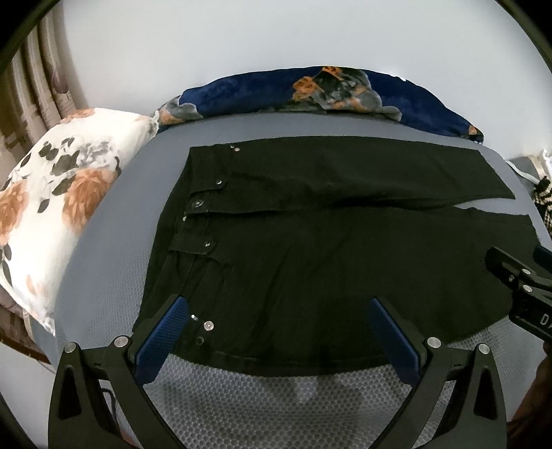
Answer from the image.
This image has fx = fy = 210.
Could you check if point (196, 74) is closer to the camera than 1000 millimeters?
yes
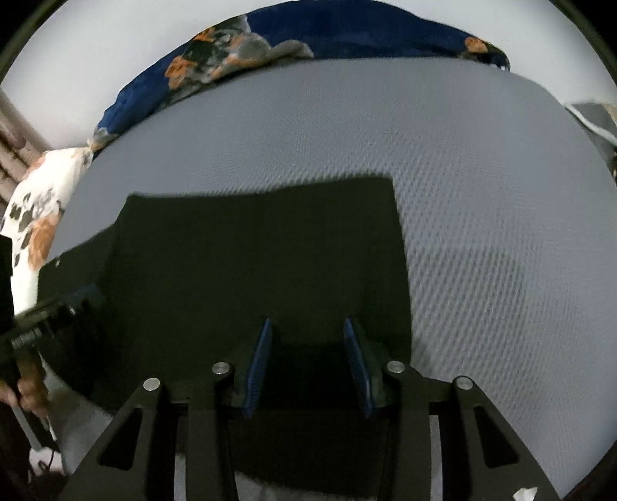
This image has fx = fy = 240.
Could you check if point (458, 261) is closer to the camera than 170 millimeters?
yes
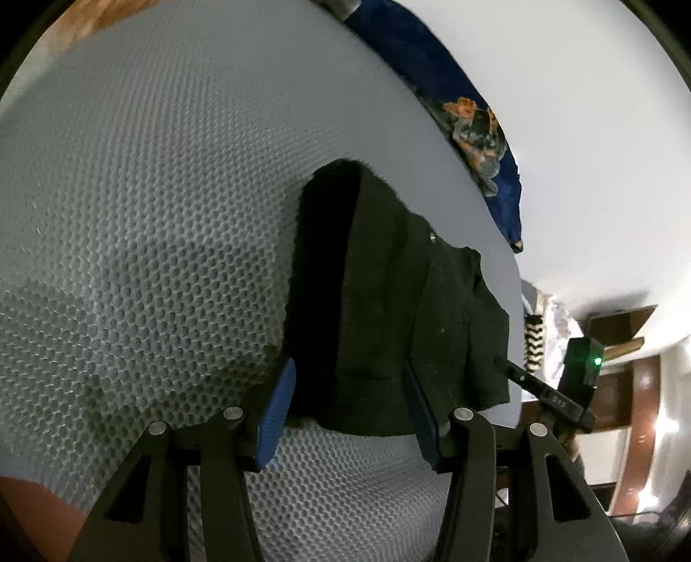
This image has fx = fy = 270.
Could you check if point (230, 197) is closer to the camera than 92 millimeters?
no
